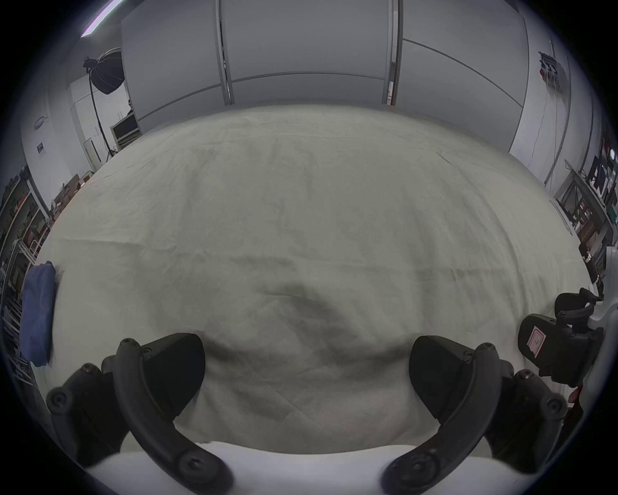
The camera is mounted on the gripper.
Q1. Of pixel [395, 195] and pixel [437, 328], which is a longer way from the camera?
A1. pixel [395, 195]

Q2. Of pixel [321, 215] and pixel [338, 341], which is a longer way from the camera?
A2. pixel [321, 215]

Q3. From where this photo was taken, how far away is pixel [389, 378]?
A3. about 6.4 cm

